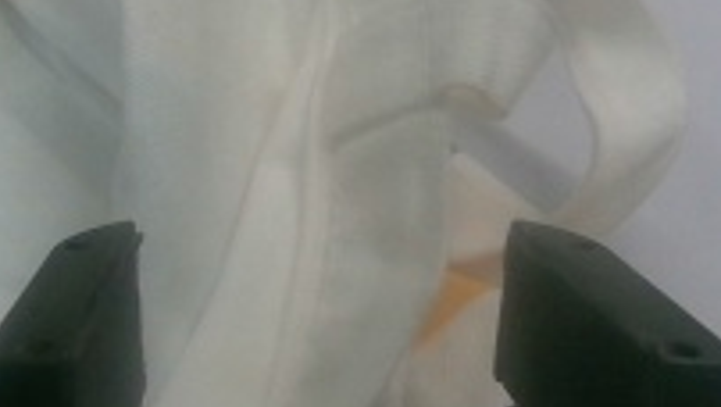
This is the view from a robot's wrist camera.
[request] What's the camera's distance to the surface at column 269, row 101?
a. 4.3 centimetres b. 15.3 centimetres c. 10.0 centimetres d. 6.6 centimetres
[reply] b
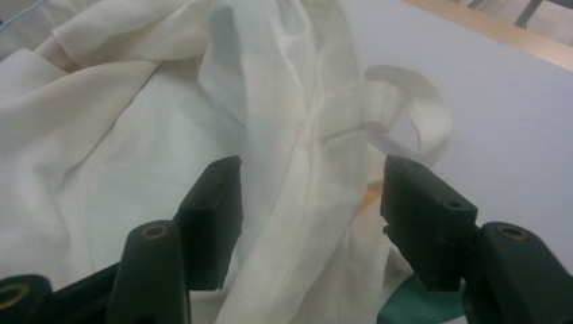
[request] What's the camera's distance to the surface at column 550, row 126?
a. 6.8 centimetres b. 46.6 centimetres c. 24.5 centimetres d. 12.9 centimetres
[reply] c
